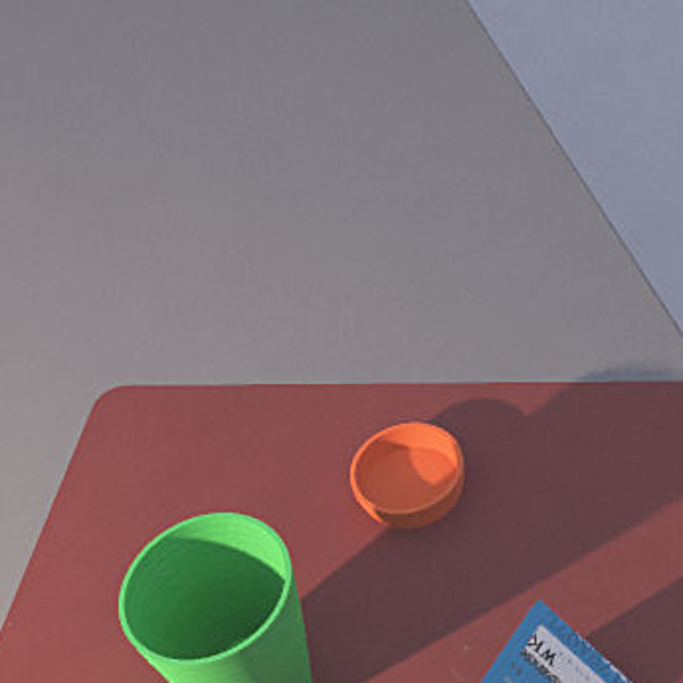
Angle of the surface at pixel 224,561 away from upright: 8 deg
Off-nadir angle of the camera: 46 deg
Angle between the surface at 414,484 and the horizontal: 0 deg
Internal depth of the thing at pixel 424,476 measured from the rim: 1.4 centimetres
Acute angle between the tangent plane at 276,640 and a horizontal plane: 83 deg
